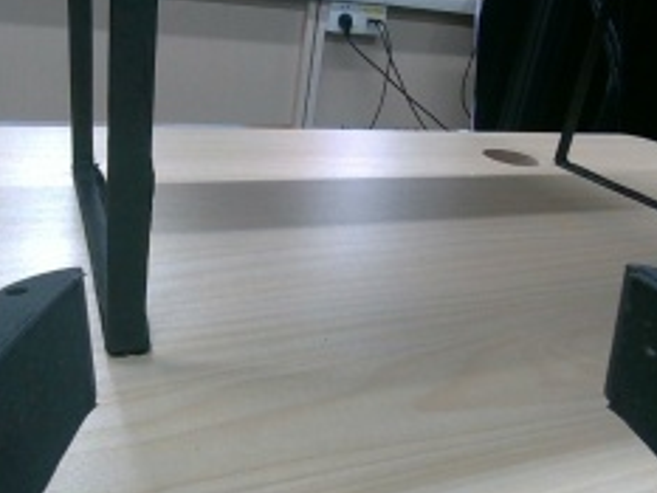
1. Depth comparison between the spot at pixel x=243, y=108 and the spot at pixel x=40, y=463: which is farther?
the spot at pixel x=243, y=108
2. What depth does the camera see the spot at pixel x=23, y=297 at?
7.8 centimetres
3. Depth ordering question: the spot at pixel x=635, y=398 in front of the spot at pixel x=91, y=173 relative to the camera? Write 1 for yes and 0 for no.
1
